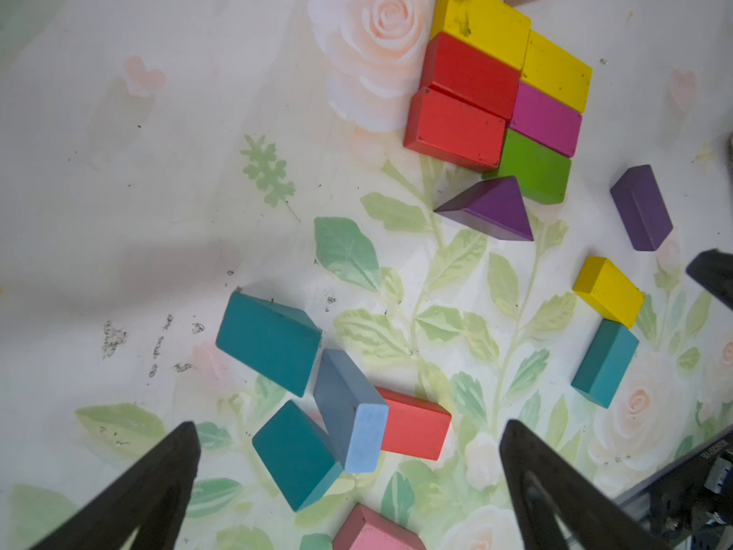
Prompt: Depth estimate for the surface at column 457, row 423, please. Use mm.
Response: 225mm.

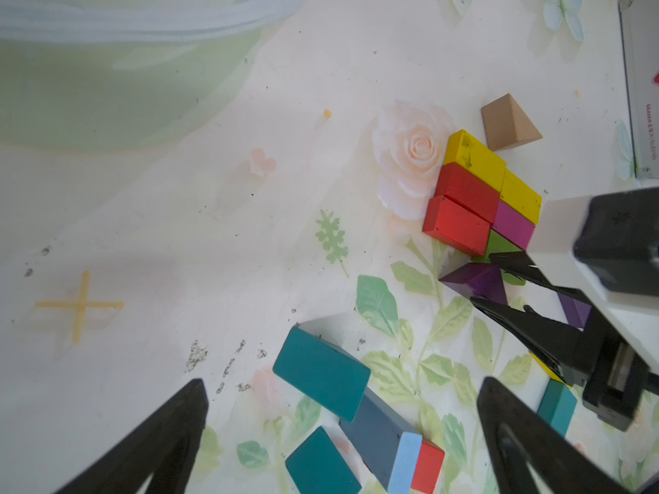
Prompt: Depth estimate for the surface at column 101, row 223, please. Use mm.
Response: 150mm.

